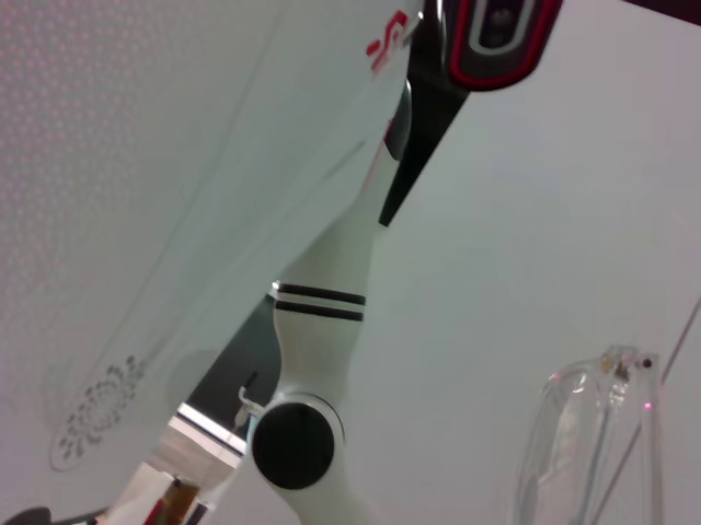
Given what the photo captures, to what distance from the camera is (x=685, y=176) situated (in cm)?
78.3

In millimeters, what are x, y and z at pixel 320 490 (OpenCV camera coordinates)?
(-24, 143, 421)

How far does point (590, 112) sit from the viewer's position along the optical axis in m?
0.84

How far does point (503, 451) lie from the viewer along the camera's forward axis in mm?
714

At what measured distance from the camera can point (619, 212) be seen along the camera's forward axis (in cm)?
78.1

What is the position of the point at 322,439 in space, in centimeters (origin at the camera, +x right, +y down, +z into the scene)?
(-2.2, 11.1, 42.3)

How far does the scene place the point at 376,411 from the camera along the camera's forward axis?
0.75 meters

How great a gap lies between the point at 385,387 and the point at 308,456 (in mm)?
343

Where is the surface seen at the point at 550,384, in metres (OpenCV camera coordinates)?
(0.210, 0.131, 0.728)

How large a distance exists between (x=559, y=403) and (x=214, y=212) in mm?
587

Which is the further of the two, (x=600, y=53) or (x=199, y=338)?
(x=600, y=53)

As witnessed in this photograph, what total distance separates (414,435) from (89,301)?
0.59 meters

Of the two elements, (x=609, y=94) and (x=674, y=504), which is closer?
(x=674, y=504)

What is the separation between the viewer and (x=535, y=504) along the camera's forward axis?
2.266ft

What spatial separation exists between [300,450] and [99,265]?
27.3 centimetres

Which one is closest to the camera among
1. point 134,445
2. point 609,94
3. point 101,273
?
point 101,273

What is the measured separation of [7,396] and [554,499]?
0.63 metres

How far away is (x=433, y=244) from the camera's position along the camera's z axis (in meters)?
0.81

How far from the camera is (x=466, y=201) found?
82.8 cm

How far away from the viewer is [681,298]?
2.410 ft

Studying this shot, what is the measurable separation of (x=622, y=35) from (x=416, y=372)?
0.52 meters

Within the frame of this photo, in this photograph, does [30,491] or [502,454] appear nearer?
[30,491]

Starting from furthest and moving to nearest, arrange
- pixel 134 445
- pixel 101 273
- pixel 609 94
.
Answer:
pixel 609 94
pixel 134 445
pixel 101 273
